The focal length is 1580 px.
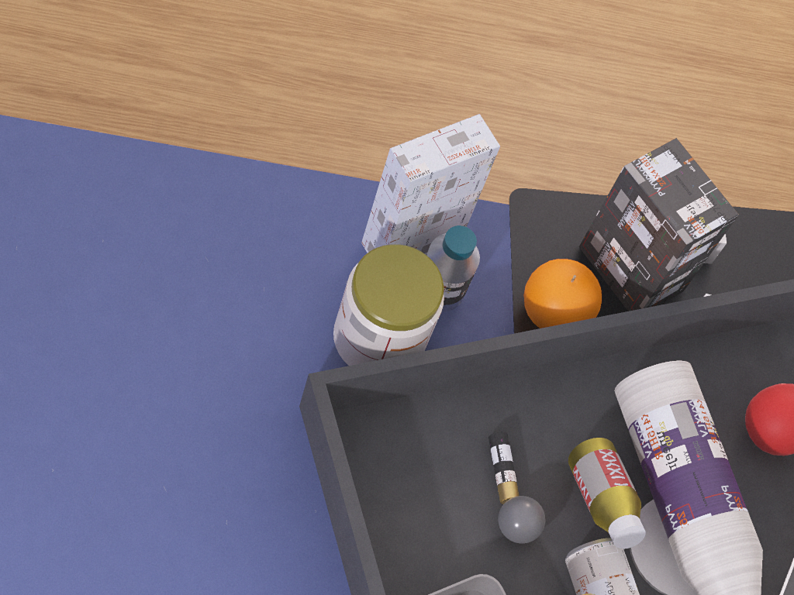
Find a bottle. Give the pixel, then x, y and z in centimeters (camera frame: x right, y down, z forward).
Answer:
(608, 491), at (18.8, 17.3, 140.6)

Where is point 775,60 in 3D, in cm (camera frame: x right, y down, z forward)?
(61.8, -38.7, 257.4)

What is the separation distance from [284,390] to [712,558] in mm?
418

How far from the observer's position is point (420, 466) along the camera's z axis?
1460mm

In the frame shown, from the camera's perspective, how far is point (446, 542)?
4.694 feet

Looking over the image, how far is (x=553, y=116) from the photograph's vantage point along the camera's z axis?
2450 mm

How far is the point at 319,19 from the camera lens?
96.84 inches

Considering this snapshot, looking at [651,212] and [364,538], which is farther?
[651,212]

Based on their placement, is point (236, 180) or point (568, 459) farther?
point (236, 180)

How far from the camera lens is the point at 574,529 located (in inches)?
57.37

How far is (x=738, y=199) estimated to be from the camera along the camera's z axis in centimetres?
243.8

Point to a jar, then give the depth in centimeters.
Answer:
(388, 305), 140.2 centimeters

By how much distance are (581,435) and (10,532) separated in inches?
21.01

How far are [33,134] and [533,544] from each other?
0.629 metres

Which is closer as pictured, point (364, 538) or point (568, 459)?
point (364, 538)

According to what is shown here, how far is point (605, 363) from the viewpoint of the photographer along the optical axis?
1.541 metres

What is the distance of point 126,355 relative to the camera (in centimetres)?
146.6

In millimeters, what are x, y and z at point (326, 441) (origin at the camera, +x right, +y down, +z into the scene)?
(-62, 127, 1385)

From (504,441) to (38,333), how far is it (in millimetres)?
444
